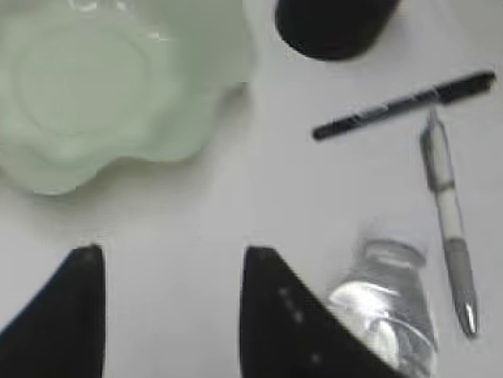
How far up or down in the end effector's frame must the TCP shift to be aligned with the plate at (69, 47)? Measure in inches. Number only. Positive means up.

-1.4

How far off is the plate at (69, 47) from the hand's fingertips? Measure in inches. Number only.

13.4

